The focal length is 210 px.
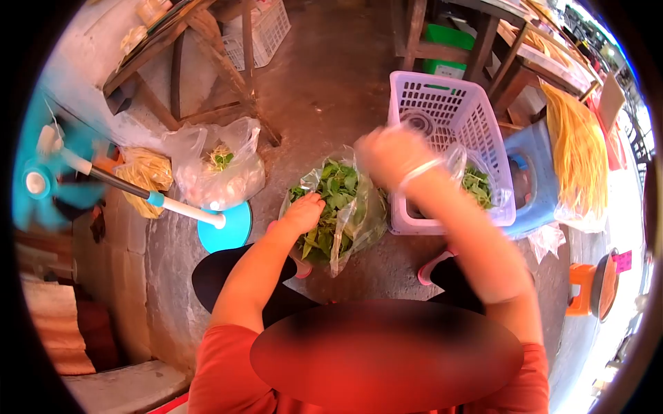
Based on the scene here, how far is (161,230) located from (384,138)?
105.9cm

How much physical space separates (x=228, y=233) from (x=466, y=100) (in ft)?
3.42

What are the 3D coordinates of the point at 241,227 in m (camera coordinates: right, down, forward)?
(-0.365, 0.075, 0.756)

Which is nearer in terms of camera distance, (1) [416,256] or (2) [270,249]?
(2) [270,249]

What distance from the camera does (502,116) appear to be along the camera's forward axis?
30.59 inches

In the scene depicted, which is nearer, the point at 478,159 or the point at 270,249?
the point at 270,249

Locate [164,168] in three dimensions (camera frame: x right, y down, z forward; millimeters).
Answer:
(-810, -187, 745)

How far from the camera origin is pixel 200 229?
76.3 centimetres

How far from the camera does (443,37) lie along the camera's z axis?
59.5 centimetres

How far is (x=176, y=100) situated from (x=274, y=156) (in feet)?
1.84

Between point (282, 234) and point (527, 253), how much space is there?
39.07 inches

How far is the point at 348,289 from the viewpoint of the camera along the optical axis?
2.298 feet

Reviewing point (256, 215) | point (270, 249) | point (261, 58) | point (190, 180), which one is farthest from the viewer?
point (261, 58)

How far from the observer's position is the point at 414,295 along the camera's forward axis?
0.66 metres

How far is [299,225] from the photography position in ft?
1.51

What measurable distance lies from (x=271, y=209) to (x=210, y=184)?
0.25 meters

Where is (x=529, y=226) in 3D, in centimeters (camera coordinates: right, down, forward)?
(62.7, 5.8, 47.2)

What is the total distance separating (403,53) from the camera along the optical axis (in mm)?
546

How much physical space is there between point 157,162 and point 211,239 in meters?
0.46

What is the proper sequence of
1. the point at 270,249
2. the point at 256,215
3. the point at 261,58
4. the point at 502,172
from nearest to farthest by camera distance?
the point at 270,249, the point at 502,172, the point at 256,215, the point at 261,58

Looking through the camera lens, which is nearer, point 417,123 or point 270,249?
point 270,249

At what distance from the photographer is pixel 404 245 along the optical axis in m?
0.71

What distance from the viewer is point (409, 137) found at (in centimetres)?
26.2
